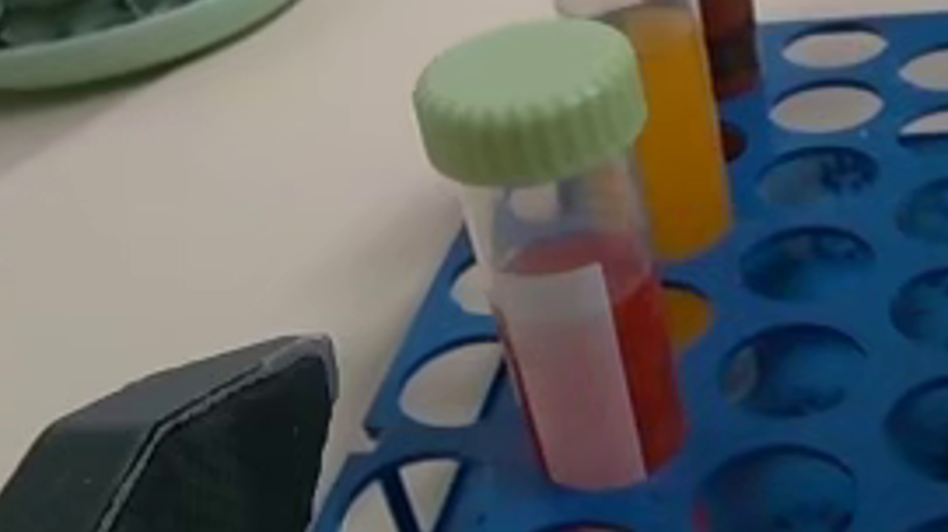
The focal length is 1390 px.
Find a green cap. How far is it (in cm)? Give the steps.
Location: (526, 103)
Edges: (422, 127), (637, 80)
Size in pixels = sqrt((637 - 422)**2 + (127 - 80)**2) = 220 px
True size ~ 3.2 cm
Distance = focal length * true size / size in pixels = 1390 * 3.2 / 220 = 20.2 cm
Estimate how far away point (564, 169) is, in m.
0.20
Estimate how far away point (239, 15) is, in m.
0.55
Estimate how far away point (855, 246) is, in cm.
28.9
